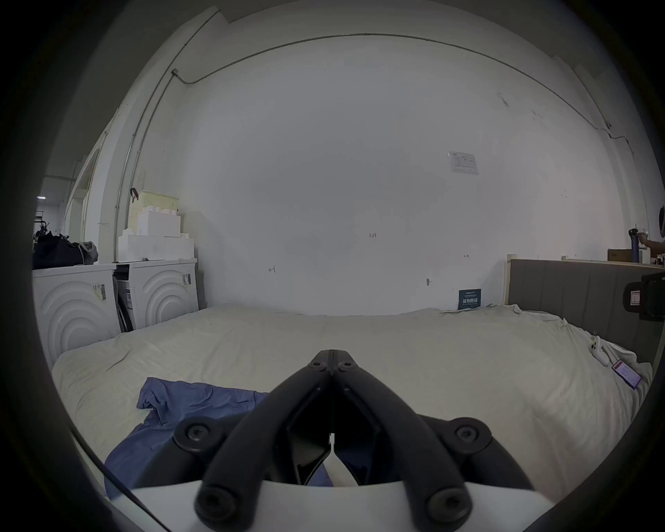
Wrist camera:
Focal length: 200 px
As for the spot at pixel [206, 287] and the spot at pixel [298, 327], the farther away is the spot at pixel [206, 287].
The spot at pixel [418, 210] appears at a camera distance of 109.1 centimetres.
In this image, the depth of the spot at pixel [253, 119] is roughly 119.2 centimetres.
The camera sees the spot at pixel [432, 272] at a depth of 109.8 centimetres.
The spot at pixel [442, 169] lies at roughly 104.9 centimetres from the camera.
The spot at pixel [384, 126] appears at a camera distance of 107.8 centimetres.
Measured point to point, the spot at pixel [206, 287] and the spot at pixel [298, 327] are 94.5 centimetres apart.
